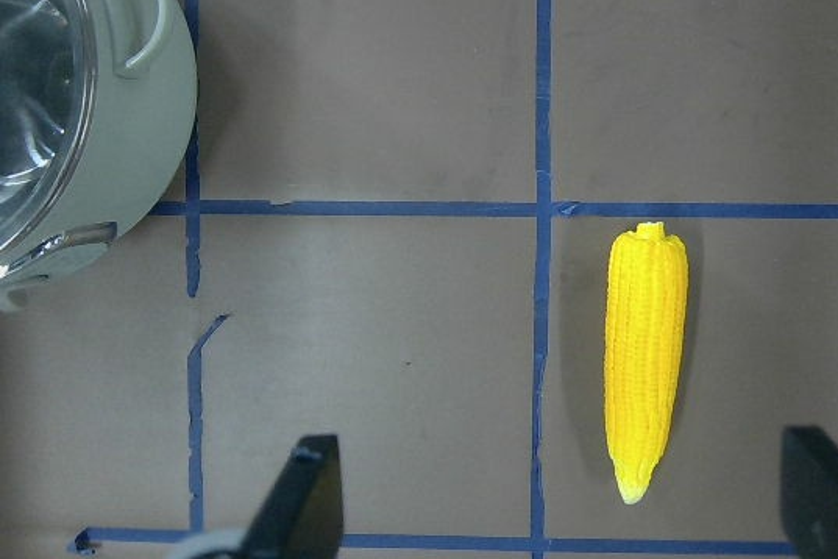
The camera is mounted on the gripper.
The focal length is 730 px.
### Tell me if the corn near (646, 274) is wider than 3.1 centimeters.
yep

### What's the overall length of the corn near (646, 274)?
~18.7 centimeters

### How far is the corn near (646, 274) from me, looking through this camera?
~45.6 centimeters

